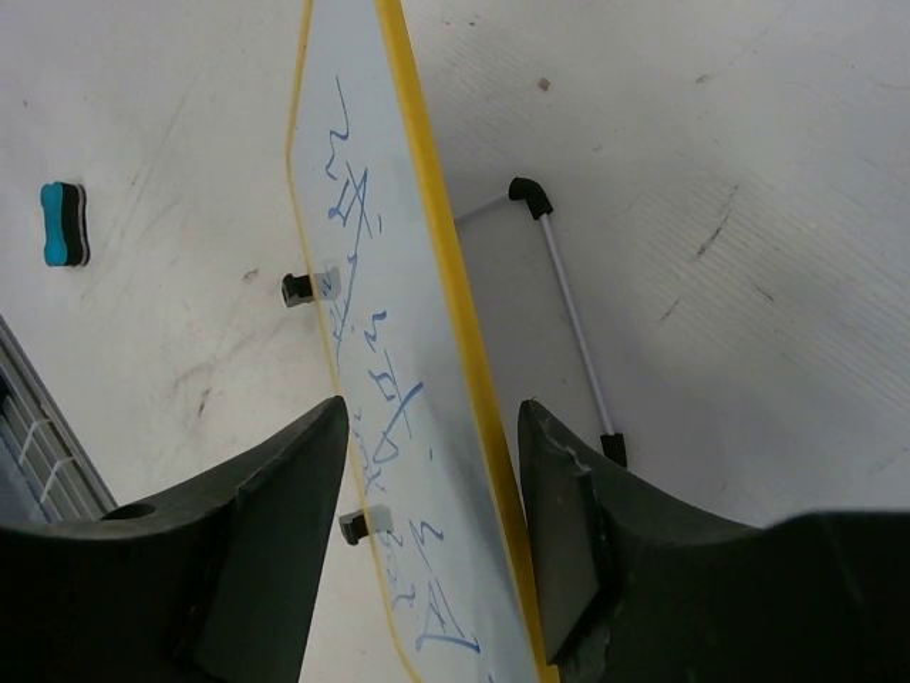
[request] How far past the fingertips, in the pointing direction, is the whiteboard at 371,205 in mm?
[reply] 68
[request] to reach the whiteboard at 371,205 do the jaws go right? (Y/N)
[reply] N
